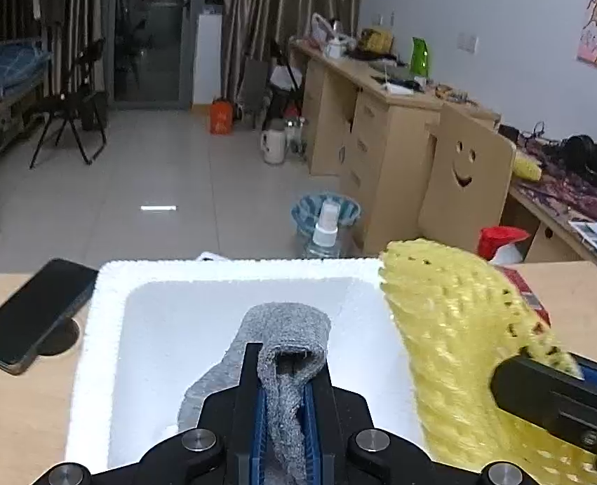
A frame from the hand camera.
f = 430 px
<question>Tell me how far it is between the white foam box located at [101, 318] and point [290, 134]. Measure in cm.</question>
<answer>267</answer>
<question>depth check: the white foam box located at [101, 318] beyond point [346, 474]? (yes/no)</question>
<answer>Yes.</answer>
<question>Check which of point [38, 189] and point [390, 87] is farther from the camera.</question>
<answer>point [38, 189]</answer>
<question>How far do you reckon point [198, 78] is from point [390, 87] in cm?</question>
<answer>224</answer>
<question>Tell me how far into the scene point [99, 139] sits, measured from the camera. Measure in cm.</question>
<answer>278</answer>
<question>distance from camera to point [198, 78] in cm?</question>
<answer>337</answer>
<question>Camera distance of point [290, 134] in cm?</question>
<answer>276</answer>
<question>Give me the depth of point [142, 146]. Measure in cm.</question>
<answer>276</answer>
